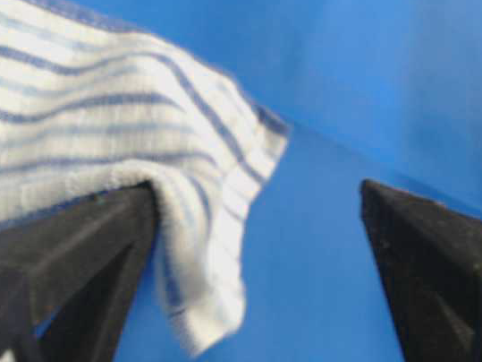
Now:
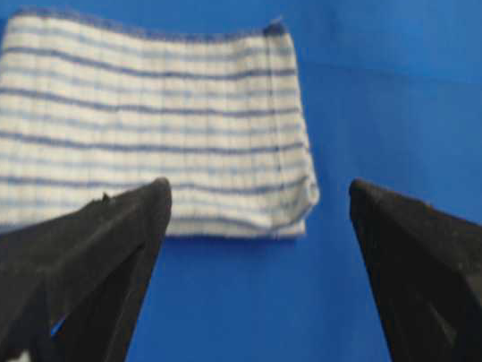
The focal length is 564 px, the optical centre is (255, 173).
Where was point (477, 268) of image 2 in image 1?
on the gripper
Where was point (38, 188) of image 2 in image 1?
out of view
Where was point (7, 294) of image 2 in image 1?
on the gripper
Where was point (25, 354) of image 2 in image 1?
on the gripper
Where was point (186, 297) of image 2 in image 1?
out of view
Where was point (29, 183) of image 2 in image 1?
out of view
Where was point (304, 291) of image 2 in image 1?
out of view
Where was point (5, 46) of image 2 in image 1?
out of view
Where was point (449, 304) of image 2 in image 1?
on the gripper
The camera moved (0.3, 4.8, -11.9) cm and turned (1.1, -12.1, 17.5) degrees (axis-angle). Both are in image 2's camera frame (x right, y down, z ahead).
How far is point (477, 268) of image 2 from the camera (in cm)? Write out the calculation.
In image 1: it moves with the camera, so can't triangulate
Estimated depth ≈ 9.3 cm
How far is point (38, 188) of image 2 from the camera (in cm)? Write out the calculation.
In image 1: out of view, so can't triangulate
Estimated depth ≈ 30.2 cm
